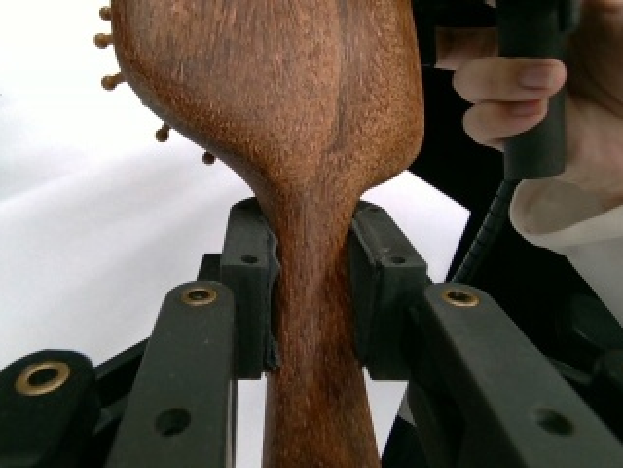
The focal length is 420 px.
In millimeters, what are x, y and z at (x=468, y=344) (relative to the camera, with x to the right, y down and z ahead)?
(23, 16, 64)

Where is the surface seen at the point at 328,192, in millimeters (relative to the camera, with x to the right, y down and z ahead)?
(3, -9, 95)

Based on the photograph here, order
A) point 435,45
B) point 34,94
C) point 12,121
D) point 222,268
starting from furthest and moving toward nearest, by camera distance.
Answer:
point 34,94 → point 12,121 → point 435,45 → point 222,268

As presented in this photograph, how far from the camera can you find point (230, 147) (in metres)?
0.094

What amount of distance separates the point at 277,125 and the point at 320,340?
4.8 cm

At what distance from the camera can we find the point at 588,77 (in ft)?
0.663

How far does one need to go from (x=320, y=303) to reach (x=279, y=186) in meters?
0.027

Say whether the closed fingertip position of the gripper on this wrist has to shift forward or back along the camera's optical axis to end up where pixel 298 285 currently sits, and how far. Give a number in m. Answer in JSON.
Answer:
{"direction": "back", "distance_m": 0.023}

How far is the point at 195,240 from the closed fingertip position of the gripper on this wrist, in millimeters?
181

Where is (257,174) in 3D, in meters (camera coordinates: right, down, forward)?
(-0.012, -0.013, 0.095)

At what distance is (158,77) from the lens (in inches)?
3.50

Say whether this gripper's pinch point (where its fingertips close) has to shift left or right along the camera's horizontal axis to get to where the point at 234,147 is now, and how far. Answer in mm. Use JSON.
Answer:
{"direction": "left", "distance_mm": 17}

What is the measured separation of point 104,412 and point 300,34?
0.084 m

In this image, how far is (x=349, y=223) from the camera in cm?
9.7

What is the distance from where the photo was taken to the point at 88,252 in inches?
9.19

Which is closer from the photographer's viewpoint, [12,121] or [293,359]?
[293,359]

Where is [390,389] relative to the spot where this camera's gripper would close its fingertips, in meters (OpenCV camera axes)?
(0.048, 0.087, 0.148)

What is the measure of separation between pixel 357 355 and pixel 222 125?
0.189 feet

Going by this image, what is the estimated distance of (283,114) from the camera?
0.095 m

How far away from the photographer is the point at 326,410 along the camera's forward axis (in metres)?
0.086

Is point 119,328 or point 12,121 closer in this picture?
point 119,328

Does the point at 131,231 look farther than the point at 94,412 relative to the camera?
Yes

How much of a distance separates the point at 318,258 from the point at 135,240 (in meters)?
0.197

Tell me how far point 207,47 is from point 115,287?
0.176m

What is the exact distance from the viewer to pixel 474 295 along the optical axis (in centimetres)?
7.7

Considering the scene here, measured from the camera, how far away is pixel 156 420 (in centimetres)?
4.8

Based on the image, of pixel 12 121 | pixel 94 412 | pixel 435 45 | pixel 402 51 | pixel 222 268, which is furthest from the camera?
pixel 12 121
